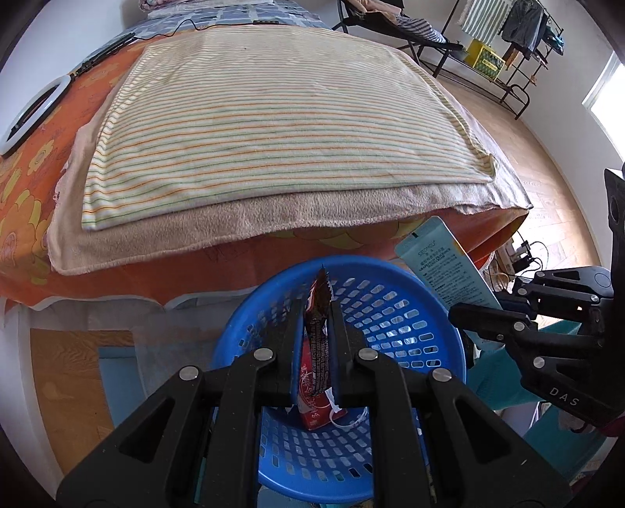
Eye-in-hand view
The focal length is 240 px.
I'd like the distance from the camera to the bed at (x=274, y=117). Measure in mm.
Roughly 209 millimetres from the viewpoint.
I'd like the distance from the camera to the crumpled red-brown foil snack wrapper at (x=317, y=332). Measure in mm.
Roughly 115 millimetres from the viewpoint.
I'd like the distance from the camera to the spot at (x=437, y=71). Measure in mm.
Roughly 1269 millimetres from the viewpoint.
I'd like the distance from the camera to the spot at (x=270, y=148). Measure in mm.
Roughly 191 millimetres from the viewpoint.
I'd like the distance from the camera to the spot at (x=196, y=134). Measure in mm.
Roughly 183 millimetres from the viewpoint.
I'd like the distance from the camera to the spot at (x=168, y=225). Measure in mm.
Roughly 148 millimetres from the viewpoint.
